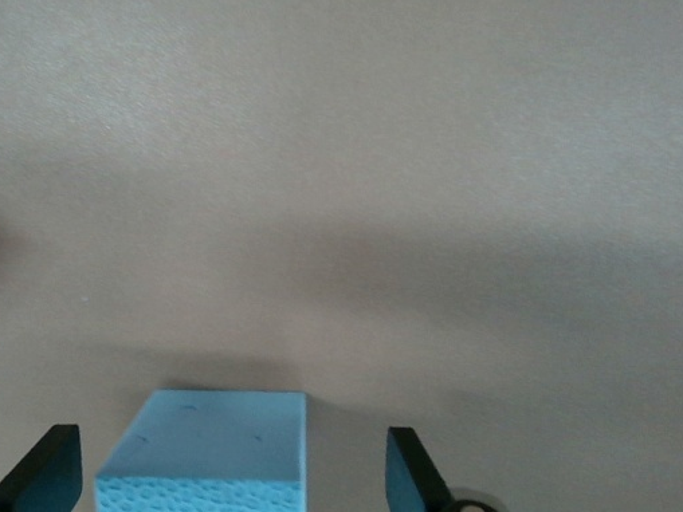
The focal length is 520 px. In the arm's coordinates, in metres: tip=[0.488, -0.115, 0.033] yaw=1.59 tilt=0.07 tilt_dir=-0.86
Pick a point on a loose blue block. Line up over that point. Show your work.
Loose blue block: pixel (205, 483)
Where the gripper would land: (233, 456)
Error right in the image ≈ -0.005 m
Error up in the image ≈ 0.002 m
Image right, in the arm's axes = (cos(yaw), sin(yaw)) = (cos(1.59), sin(1.59)) = (-0.019, 1.000)
Image up, in the arm's axes = (-sin(yaw), cos(yaw)) = (-1.000, -0.019)
Move = error right * image right + error up * image up = -0.005 * (-0.019, 1.000) + 0.002 * (-1.000, -0.019) = (-0.002, -0.005) m
Goal = tip + move = (0.488, -0.115) + (-0.002, -0.005) = (0.486, -0.120) m
Length of the move = sqrt((-0.002)^2 + (-0.005)^2) = 0.005 m
Lined up to begin with (within 0.02 m)? 0.005 < 0.02, so yes
